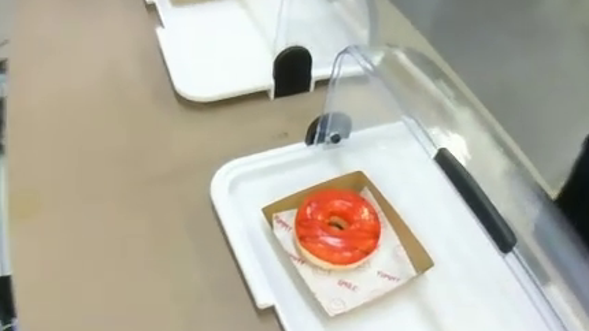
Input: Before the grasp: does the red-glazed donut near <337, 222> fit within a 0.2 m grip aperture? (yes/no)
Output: Yes
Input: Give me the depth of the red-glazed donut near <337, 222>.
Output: About 521 mm
